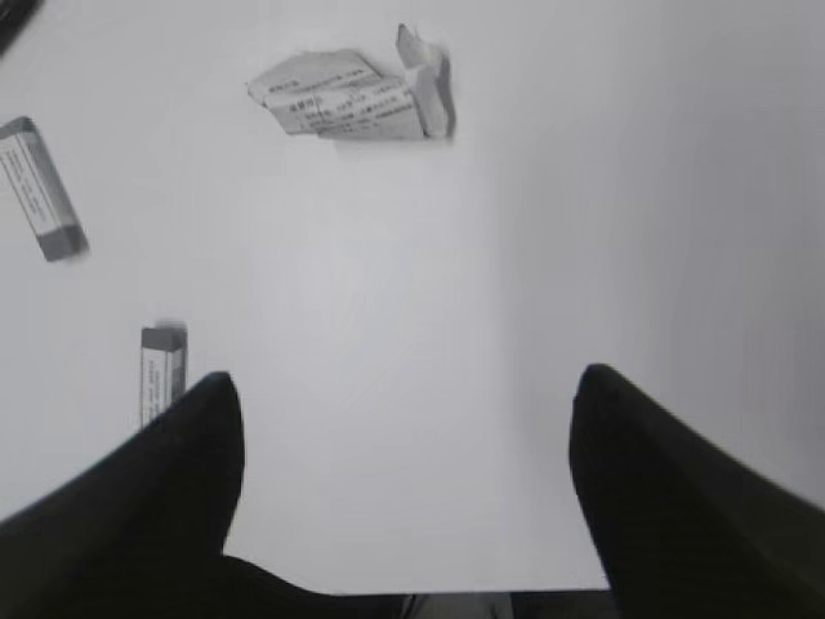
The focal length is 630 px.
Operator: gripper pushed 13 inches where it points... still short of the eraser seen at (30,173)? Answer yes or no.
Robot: no
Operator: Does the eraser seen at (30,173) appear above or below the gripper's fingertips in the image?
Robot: above
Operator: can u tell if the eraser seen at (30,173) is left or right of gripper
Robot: left
